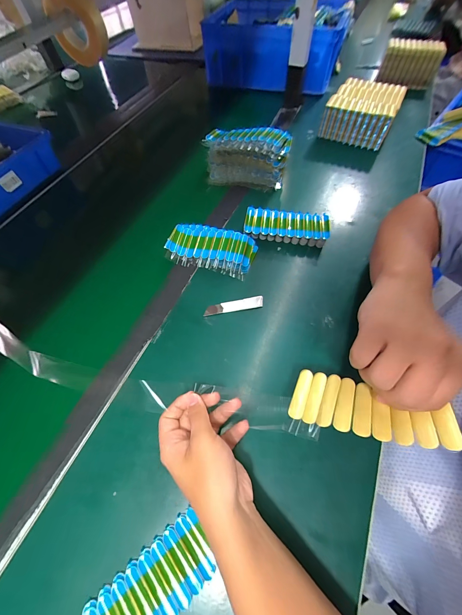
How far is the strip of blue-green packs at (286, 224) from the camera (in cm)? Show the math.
Edges: (243, 223), (330, 231)
Actual size ~ 16.8 cm
Apparent size = sqrt((330 - 243)**2 + (231 - 223)**2) = 87 px
Focal length ~ 250 px
Depth = focal length * actual size / apparent size = 250 * 16.8 / 87 = 48.3 cm
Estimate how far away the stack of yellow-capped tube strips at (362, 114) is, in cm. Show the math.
Edges: (326, 103), (393, 120)
Actual size ~ 18.2 cm
Apparent size = sqrt((393 - 326)**2 + (120 - 103)**2) = 69 px
Depth = focal length * actual size / apparent size = 250 * 18.2 / 69 = 65.9 cm
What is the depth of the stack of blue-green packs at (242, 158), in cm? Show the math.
Edges: (202, 141), (292, 141)
Actual size ~ 19.8 cm
Apparent size = 292 - 202 = 90 px
Depth = focal length * actual size / apparent size = 250 * 19.8 / 90 = 55.0 cm
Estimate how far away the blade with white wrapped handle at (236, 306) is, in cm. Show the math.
Edges: (205, 311), (263, 301)
Actual size ~ 9.8 cm
Apparent size = sqrt((263 - 205)**2 + (311 - 301)**2) = 59 px
Depth = focal length * actual size / apparent size = 250 * 9.8 / 59 = 41.5 cm
